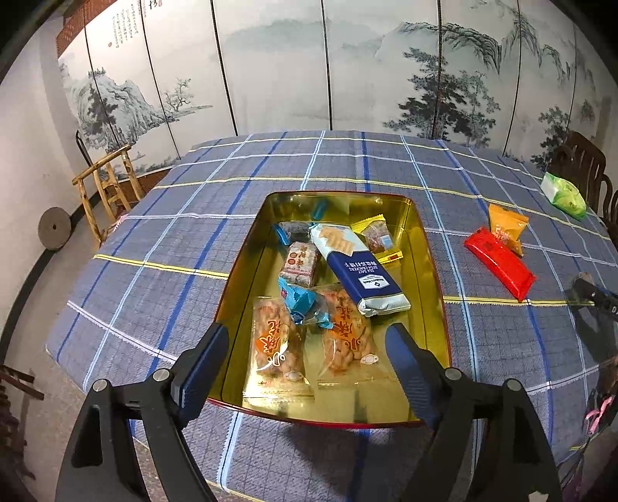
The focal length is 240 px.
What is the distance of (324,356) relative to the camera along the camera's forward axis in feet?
0.643

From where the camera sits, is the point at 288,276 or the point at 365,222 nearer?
the point at 288,276

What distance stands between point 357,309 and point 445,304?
0.101m

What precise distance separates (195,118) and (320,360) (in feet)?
4.557

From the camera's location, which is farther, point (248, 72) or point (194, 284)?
point (248, 72)

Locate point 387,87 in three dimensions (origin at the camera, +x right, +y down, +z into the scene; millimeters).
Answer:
(354, -771, 796)

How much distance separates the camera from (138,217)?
1.249 ft

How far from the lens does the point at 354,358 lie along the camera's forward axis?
0.572 ft

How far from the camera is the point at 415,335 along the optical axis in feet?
0.647

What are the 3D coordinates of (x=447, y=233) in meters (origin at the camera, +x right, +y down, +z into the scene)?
(0.190, -0.040, 0.283)

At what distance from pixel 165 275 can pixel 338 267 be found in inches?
8.74

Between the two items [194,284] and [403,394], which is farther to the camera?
[194,284]

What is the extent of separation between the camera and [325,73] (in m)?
0.806

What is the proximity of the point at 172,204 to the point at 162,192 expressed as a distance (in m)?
0.085

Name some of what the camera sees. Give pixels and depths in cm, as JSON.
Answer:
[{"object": "gold tin", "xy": [247, 262], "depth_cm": 23.0}, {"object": "blue cracker sleeve", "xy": [359, 270], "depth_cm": 21.4}, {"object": "yellow-edged sweet", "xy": [377, 237], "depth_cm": 25.2}, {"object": "crumpled light-blue wrapper", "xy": [299, 301], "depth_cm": 17.5}]

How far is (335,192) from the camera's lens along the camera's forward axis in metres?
0.272

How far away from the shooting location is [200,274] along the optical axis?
0.883ft

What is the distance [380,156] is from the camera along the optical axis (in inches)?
17.44
